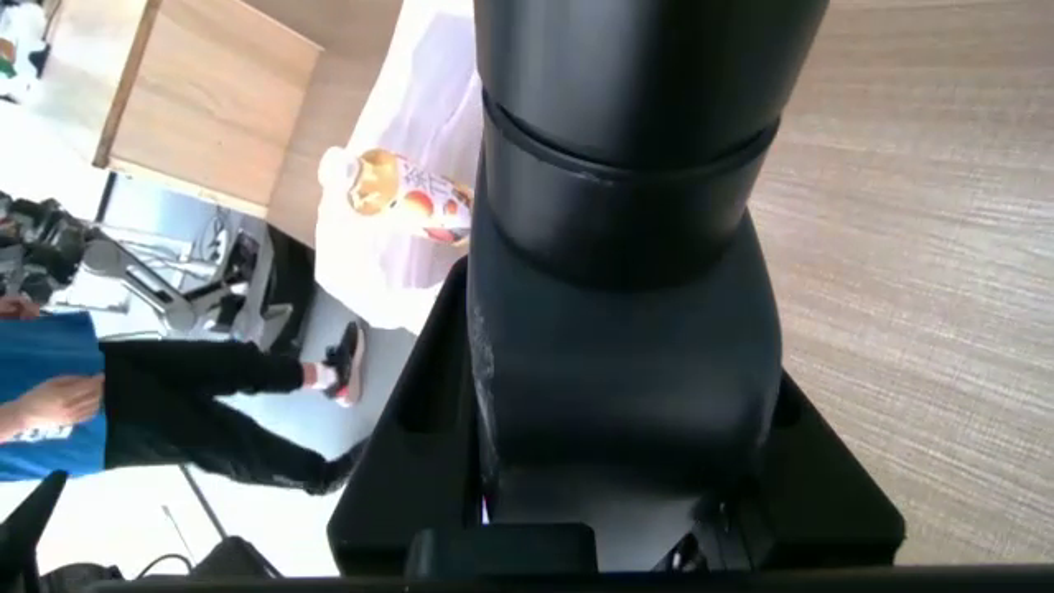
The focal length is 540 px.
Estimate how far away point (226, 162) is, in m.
0.95
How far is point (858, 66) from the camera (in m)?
0.41
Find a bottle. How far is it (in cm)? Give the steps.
Pixel: (397, 191)
Edges: (388, 218), (408, 162)
Apparent size = sqrt((408 - 388)^2 + (218 - 162)^2) = 59 px
Real size ≈ 5.9 cm
Depth = focal length * real size / apparent size = 540 * 5.9 / 59 = 54.0 cm
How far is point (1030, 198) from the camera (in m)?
0.33
